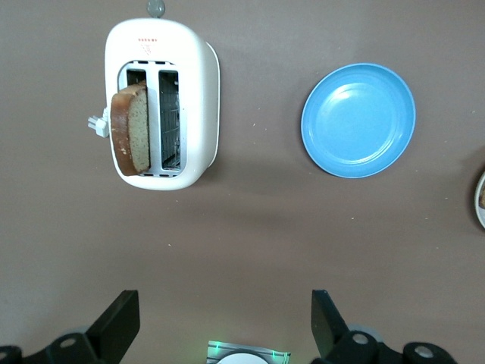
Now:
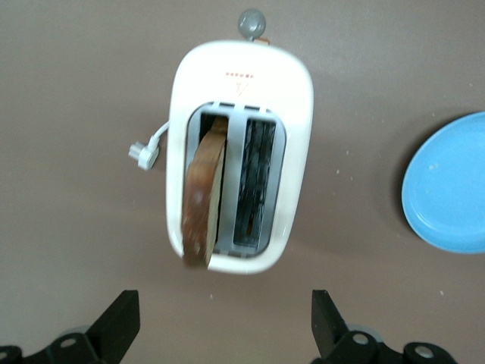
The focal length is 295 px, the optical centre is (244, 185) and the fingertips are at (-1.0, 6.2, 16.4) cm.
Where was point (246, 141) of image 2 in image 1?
[161, 89]
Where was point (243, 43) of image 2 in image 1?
[149, 19]
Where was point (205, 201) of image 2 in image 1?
[124, 117]
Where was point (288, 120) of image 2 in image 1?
[185, 69]
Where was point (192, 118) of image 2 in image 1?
[121, 74]
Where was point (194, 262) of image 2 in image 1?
[125, 165]
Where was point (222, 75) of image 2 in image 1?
[136, 41]
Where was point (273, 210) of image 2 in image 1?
[186, 138]
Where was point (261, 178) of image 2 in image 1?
[176, 117]
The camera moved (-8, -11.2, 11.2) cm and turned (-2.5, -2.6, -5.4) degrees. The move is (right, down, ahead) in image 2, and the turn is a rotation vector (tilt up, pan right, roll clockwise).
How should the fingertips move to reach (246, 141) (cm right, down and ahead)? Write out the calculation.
Same point in image 1: (161, 89)
Lens distortion: small
With the camera's turn undone = (161, 89) rotated by (2.5, 2.6, 5.4) degrees = (184, 69)
Disparity in y = 69 − 141 = -72 px
Pixels from centre = 69 − 185 = -116 px
Depth = (focal length × move down − pixels from centre × move ahead) ÷ disparity = (295 × (-11.2) − (-116) × 11.2) ÷ (-72) = (-3304 − (-1299.2)) ÷ (-72) = -2004.8 ÷ (-72) = 27.8 cm
Right of the camera = (x − centre x) × depth ÷ focal length = (246 − 244) × 27.8 ÷ 295 = 0.2 cm
Down from the camera = (y − centre y) × depth ÷ focal length = (141 − 185) × 27.8 ÷ 295 = -4.1 cm
Offset = (right, down, depth) − fingertips = (0.2, -4.1, 27.8) − (-1.0, 6.2, 16.4) = (1.2, -10.3, 11.4) cm
Between the fingers? no
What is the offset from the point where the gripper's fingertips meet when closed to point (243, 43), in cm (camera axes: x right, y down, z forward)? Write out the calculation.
Same point in image 1: (149, 19)
Lens distortion: small
With the camera's turn undone = (149, 19) rotated by (2.5, 2.6, 5.4) degrees = (178, -4)
Disparity in x = 178 − 243 = -65 px
Pixels from centre = 178 − 244 = -66 px
Depth = (focal length × move right − pixels from centre × move ahead) ÷ disparity = (295 × (-8) − (-66) × 11.2) ÷ (-65) = (-2360 − (-739.2)) ÷ (-65) = -1620.8 ÷ (-65) = 24.9 cm
Right of the camera = (x − centre x) × depth ÷ focal length = (243 − 244) × 24.9 ÷ 295 = -0.1 cm
Down from the camera = (y − centre y) × depth ÷ focal length = (43 − 185) × 24.9 ÷ 295 = -12.0 cm
Offset = (right, down, depth) − fingertips = (-0.1, -12.0, 24.9) − (-1.0, 6.2, 16.4) = (0.9, -18.2, 8.5) cm
Between the fingers? no
